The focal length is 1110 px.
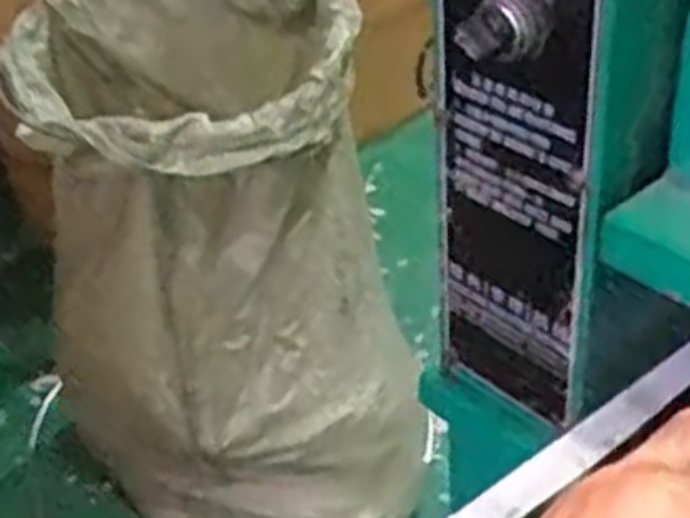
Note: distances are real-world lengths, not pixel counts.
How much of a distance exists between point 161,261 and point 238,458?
1.128 ft

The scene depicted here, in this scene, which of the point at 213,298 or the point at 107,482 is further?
the point at 107,482

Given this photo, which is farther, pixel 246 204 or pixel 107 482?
pixel 107 482

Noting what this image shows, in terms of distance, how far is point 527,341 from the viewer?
0.587m

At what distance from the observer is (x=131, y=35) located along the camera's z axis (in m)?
1.909

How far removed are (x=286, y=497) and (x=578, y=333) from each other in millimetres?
1242

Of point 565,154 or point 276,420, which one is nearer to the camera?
point 565,154

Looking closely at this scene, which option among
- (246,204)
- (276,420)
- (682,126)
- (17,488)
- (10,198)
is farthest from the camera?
(10,198)

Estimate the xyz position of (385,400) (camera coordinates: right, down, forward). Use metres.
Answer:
(0.063, 0.225, 1.770)

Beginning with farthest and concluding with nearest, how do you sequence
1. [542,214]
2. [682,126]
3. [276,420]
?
1. [276,420]
2. [542,214]
3. [682,126]

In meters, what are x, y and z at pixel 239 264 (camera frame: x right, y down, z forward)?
(-0.149, 0.008, 1.567)

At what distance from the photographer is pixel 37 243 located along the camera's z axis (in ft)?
8.077

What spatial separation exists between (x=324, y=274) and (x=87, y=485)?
0.645 metres

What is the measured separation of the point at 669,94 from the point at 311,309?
1.242 metres

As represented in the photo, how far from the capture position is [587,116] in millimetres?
480

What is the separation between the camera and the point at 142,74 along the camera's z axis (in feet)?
6.559

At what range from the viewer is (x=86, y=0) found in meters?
1.802

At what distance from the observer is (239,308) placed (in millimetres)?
1622

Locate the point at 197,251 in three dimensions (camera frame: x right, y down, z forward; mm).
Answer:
(-204, -10, 1527)

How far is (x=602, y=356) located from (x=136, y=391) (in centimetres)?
108.7

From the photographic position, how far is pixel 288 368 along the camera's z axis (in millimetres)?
1676

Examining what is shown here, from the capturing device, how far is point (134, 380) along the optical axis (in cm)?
163.9

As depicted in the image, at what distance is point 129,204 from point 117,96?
616mm
